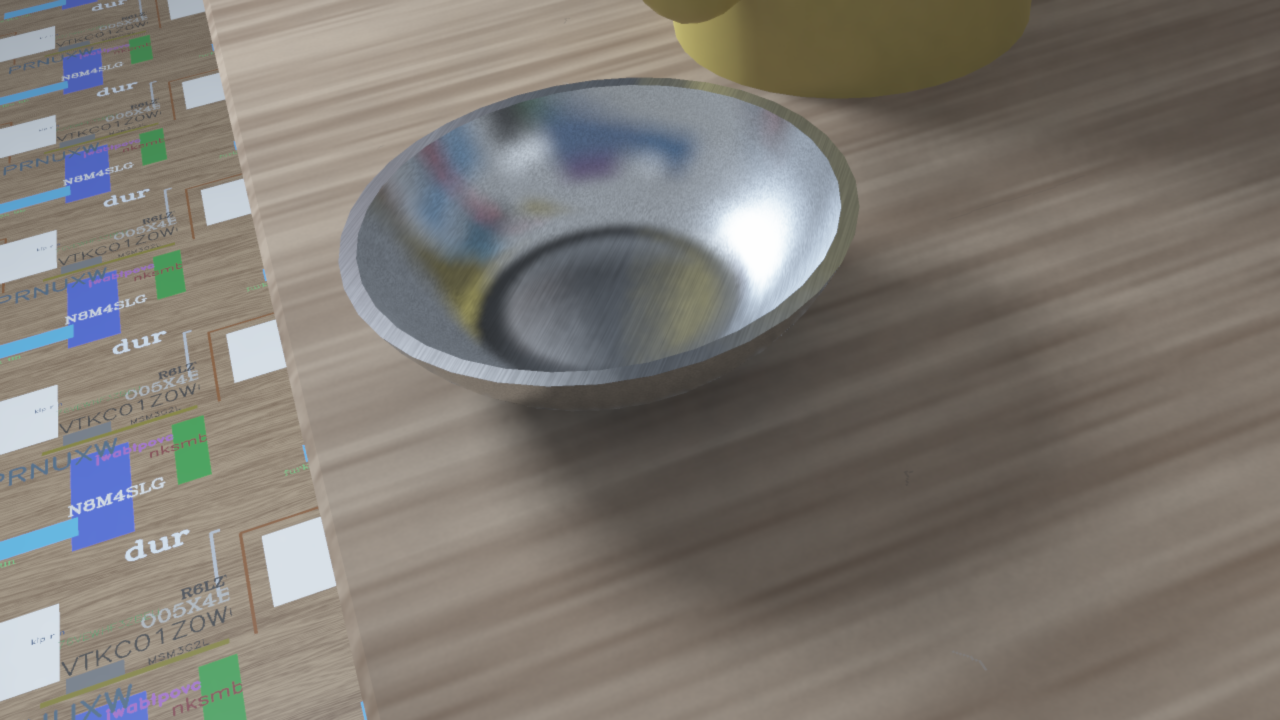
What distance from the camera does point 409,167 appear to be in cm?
23.0

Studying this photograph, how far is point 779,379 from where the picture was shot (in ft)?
0.693

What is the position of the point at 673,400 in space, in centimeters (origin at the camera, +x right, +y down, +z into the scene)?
(0.6, 0.7, 21.0)

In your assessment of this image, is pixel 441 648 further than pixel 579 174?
No

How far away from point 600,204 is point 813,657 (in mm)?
108

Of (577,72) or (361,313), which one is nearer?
(361,313)

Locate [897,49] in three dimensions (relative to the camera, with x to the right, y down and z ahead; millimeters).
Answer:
(56, -67, 269)

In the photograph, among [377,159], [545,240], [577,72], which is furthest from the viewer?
[577,72]

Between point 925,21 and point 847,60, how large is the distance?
0.059ft

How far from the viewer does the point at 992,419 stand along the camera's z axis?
0.654 ft

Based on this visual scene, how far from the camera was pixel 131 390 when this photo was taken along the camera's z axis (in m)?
1.362

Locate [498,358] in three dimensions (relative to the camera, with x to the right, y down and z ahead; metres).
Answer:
(-0.025, 0.000, 0.216)

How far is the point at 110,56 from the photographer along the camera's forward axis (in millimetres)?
1987

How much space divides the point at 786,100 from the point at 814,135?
0.059 metres

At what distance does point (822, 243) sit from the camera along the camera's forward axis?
208mm

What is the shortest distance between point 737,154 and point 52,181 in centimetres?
170.8

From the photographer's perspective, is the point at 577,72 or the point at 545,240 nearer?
the point at 545,240

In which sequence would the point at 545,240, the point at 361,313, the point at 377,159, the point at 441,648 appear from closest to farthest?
the point at 441,648 → the point at 361,313 → the point at 545,240 → the point at 377,159

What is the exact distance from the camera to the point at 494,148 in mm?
241

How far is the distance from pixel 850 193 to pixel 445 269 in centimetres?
7.5

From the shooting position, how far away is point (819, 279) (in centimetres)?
19.2

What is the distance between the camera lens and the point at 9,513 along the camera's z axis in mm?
1239

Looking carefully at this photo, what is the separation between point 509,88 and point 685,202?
0.249 ft
